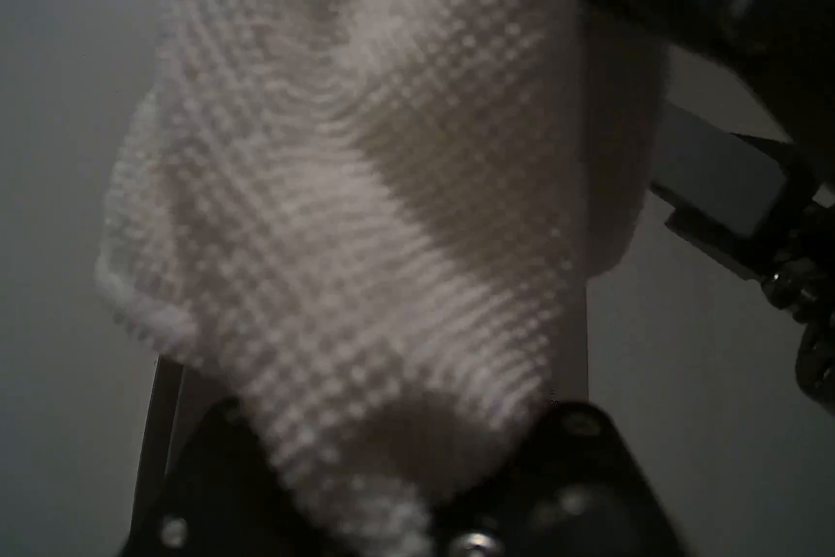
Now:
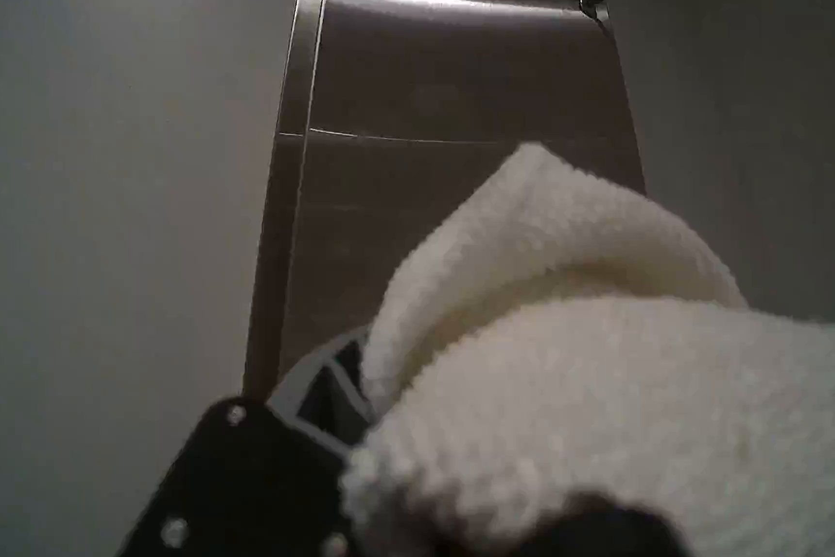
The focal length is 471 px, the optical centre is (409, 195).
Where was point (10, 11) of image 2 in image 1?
out of view
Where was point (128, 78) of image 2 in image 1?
[83, 46]
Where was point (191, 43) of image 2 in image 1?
[148, 17]
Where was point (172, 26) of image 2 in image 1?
out of view
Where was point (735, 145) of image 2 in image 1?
hidden
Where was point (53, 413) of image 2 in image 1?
out of view
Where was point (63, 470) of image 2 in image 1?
out of view
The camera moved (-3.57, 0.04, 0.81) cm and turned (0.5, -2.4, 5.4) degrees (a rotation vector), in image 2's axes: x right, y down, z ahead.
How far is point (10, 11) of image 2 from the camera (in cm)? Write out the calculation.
Match in image 1: out of view, so can't triangulate
Depth by eye: about 33.4 cm
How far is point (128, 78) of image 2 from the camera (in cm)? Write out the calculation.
Match in image 1: (83, 46)
Lens distortion: too large to triangulate
Depth by eye: about 34.9 cm
